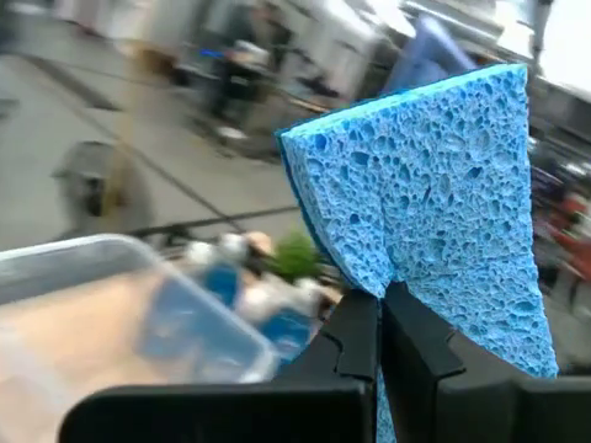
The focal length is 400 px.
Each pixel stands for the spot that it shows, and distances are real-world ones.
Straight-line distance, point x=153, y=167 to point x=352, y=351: 3.65 m.
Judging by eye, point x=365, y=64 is 4.83 m from the camera.
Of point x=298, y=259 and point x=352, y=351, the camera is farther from point x=298, y=259.
